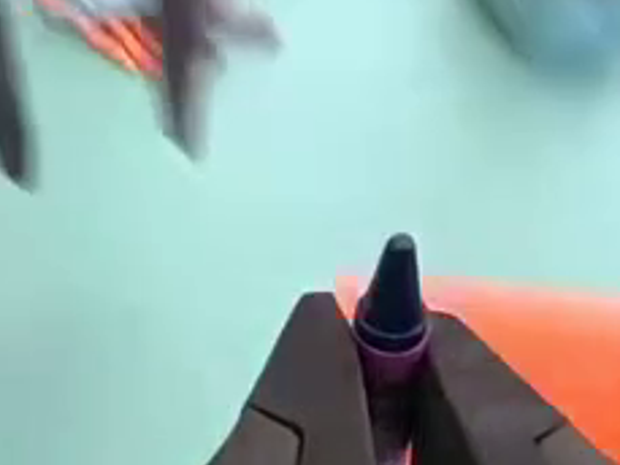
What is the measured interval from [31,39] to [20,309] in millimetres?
212

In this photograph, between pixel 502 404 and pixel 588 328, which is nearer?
pixel 502 404

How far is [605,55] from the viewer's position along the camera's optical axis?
615 millimetres

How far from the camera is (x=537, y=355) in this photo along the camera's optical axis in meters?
0.357

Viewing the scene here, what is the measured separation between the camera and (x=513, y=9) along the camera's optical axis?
1.978 feet

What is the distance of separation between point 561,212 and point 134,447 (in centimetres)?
27.4

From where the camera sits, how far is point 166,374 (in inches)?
14.32

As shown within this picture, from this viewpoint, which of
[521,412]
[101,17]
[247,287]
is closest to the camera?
[521,412]

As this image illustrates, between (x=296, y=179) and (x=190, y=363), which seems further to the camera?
(x=296, y=179)

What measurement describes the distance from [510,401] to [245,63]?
479 millimetres

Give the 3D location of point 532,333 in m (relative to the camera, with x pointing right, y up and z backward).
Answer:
(0.088, -0.040, -0.351)

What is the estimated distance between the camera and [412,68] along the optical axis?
0.570m

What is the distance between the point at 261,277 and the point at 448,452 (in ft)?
1.115

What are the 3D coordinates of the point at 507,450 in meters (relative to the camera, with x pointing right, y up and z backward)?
(0.016, -0.017, -0.070)

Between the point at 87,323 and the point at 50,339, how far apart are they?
0.057 ft

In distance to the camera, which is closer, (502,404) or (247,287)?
(502,404)

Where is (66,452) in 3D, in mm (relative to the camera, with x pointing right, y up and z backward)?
(-91, -82, -330)

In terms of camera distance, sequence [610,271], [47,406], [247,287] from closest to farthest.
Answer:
[47,406] → [247,287] → [610,271]

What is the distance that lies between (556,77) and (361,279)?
25.9 cm

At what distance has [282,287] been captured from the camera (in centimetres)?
41.1

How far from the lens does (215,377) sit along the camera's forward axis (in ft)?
1.204

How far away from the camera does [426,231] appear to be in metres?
0.459

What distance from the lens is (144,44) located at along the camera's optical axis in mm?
527
